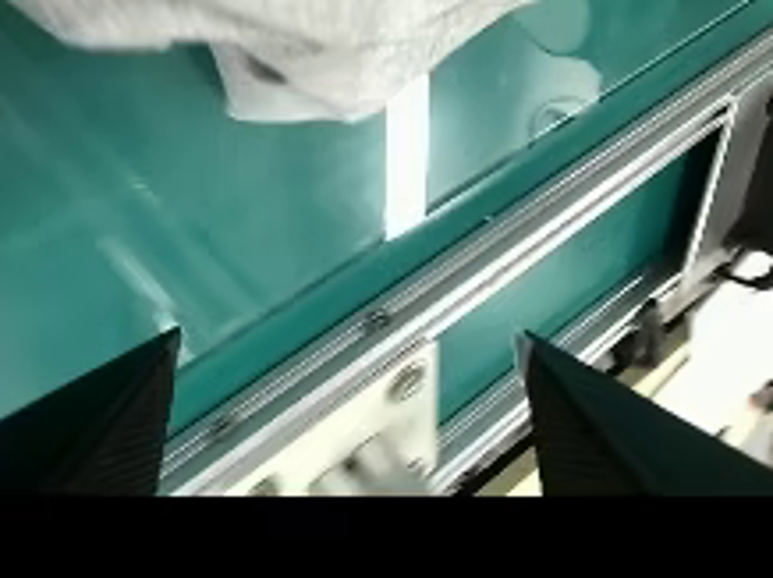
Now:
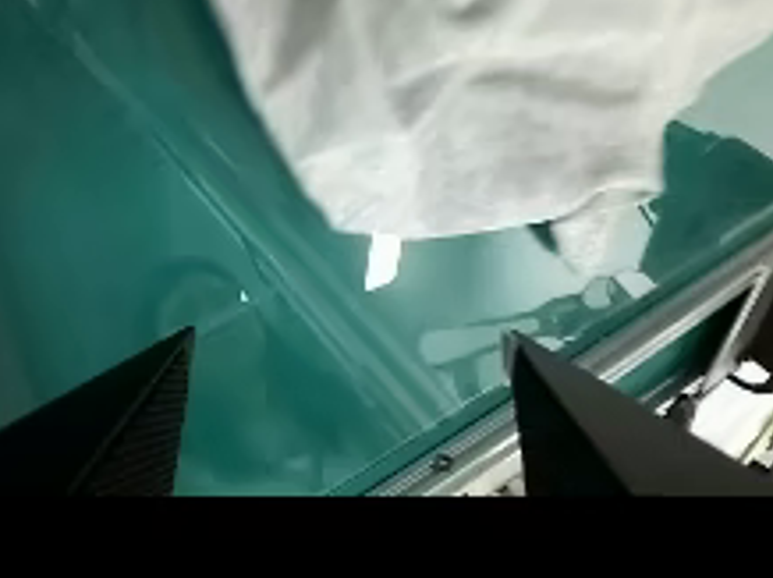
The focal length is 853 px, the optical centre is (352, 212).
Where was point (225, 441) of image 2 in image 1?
out of view
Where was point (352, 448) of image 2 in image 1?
hidden
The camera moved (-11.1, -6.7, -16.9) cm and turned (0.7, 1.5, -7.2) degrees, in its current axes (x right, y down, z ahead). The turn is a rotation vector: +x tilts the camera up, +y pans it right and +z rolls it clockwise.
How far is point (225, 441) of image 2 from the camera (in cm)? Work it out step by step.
Same point in image 1: out of view, so can't triangulate
Depth ≈ 35.3 cm
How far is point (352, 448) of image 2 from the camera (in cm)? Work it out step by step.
Same point in image 1: hidden, so can't triangulate
Depth ≈ 42.6 cm
